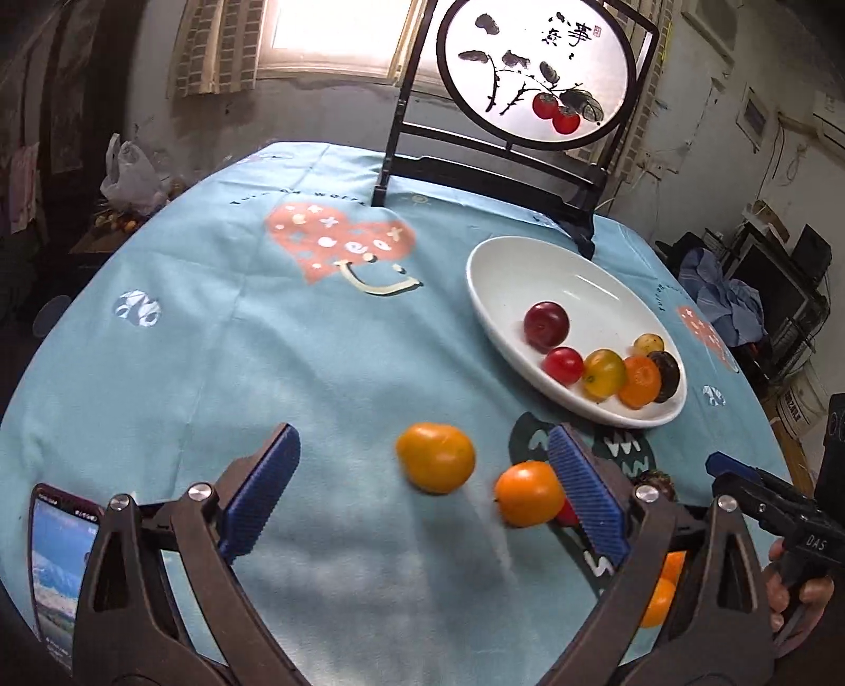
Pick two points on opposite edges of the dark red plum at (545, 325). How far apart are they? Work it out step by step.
Real span ≈ 4.2 cm
Edges: (527, 344), (563, 308)
Apparent span = √((563 - 527)² + (344 - 308)²) = 51 px
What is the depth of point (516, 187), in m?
0.467
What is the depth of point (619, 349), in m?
0.300
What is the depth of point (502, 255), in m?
0.334
